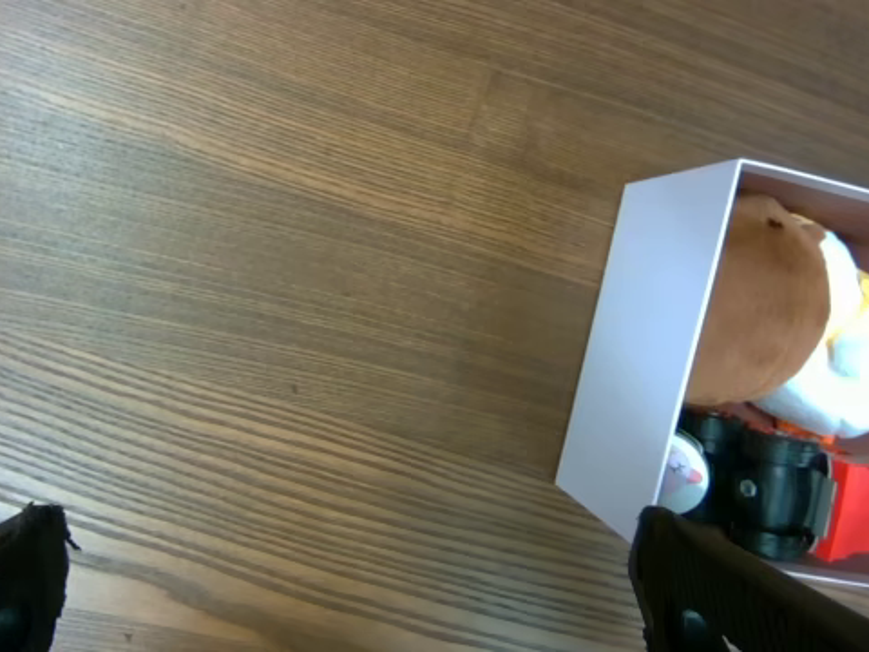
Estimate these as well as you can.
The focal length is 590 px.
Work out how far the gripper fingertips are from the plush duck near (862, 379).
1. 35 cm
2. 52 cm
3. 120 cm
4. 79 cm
1. 35 cm
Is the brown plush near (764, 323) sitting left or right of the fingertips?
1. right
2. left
1. right
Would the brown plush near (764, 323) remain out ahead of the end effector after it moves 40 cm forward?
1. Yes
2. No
2. No
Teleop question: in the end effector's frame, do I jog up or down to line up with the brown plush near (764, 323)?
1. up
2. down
2. down
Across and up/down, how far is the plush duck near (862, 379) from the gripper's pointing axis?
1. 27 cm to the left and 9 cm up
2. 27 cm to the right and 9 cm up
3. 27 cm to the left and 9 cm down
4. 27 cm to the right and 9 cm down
4. 27 cm to the right and 9 cm down
